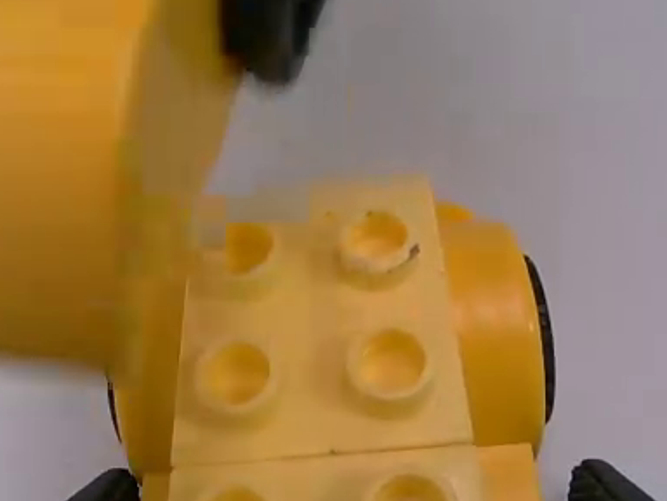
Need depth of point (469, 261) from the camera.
85 mm.
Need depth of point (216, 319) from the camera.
76 mm.
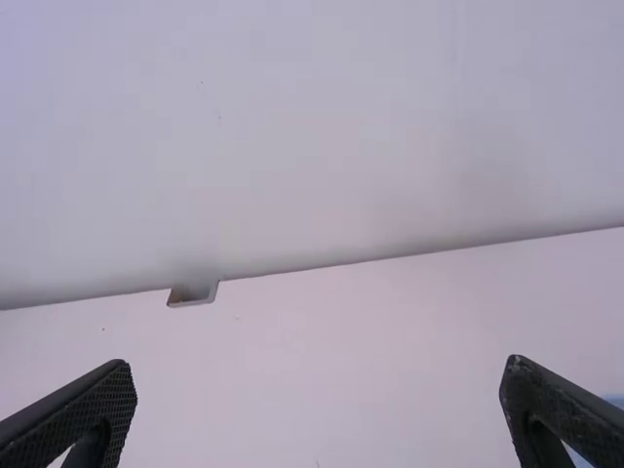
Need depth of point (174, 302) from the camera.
480 mm.
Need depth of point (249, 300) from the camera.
446 mm.
